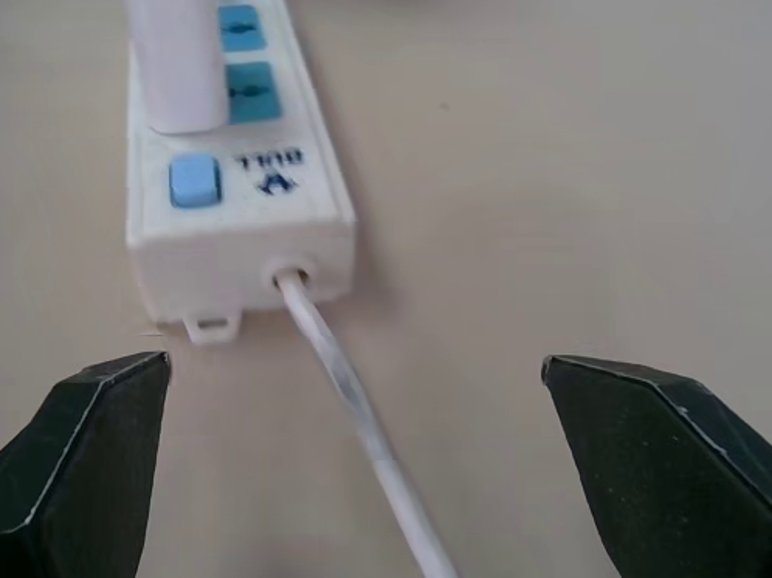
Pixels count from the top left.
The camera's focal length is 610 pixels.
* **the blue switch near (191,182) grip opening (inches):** 0.5
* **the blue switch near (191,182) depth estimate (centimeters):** 16.4
